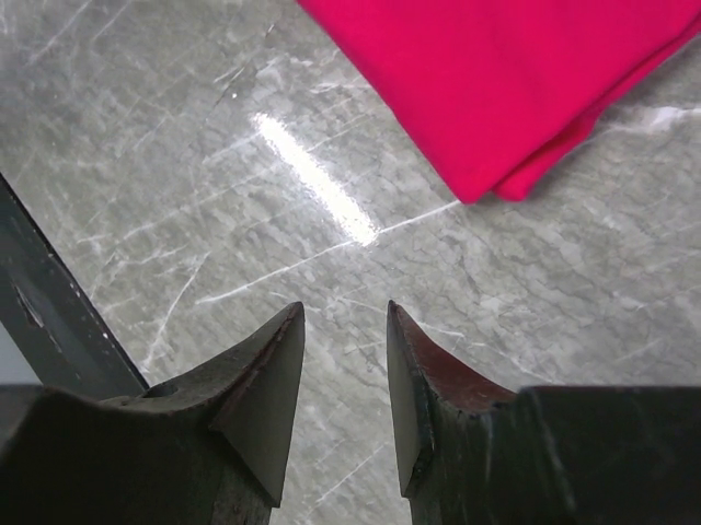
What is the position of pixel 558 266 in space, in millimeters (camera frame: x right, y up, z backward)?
(120, -4, -260)

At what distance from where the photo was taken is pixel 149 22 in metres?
0.353

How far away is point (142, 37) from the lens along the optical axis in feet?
1.174

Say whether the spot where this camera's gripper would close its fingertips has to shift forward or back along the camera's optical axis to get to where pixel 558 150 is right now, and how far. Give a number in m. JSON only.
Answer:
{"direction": "forward", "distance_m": 0.082}

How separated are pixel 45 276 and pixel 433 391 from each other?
495mm

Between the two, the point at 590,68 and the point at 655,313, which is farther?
the point at 655,313

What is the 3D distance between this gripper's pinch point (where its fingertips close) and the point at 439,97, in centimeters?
16.0

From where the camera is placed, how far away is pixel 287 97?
0.314 metres

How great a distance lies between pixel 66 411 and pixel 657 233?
0.280m

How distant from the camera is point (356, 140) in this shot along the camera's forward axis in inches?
11.73

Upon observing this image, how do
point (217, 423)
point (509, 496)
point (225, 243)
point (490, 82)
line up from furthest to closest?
point (225, 243)
point (490, 82)
point (217, 423)
point (509, 496)

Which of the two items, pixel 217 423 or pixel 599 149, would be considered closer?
pixel 217 423

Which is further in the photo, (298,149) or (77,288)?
(77,288)

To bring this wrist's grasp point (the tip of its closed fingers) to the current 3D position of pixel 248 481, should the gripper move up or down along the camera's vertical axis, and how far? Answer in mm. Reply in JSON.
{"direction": "down", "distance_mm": 23}

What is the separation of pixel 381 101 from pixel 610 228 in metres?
0.162

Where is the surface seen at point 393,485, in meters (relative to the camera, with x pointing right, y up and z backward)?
(0.026, -0.168, -0.319)

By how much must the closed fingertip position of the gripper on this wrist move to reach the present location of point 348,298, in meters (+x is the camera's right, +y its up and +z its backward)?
(-0.002, -0.009, -0.165)

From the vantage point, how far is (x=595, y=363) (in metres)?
0.258

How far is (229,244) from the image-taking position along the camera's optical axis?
1.143ft

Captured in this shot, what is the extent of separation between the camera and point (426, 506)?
0.251ft

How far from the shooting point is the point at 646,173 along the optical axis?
237 mm

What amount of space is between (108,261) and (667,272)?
441 mm

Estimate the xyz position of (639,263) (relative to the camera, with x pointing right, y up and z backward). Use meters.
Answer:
(0.160, -0.002, -0.244)

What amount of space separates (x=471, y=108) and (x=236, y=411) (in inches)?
8.66

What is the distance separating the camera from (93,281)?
1.364 feet

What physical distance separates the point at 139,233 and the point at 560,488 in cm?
41.5

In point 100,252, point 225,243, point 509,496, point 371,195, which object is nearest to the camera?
point 509,496
